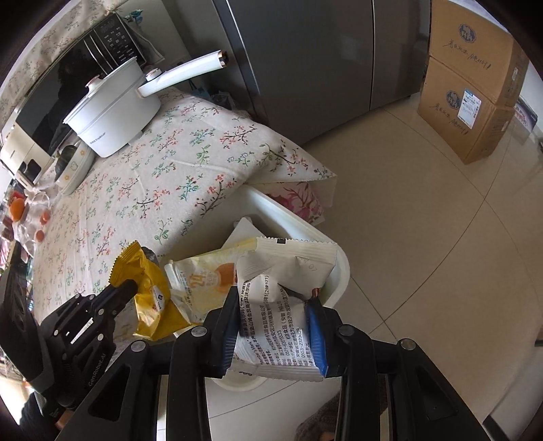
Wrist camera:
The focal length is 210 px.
The range from the camera to the pale yellow pouch seen at x=204, y=282 is 0.283 meters.
Behind the crumpled white wrapper seen at x=282, y=315, at a greater camera distance, sits the spot at pixel x=240, y=122, by 0.190 meters.
Between the spot at pixel x=153, y=212 and the spot at pixel x=305, y=175, the one that lies farther from the camera is the spot at pixel x=305, y=175.
The spot at pixel x=256, y=174 is at a depth of 0.270 meters.
The range from the camera to the spot at pixel x=262, y=317 is 0.099 meters.
The photo places the spot at pixel x=155, y=162 at a depth of 0.308 meters.
The distance of the crumpled white wrapper seen at x=282, y=315 from the pale yellow pouch seen at x=204, y=282 is about 0.213 meters.
The spot at pixel x=284, y=151 lies at roughly 0.268 meters from the camera.
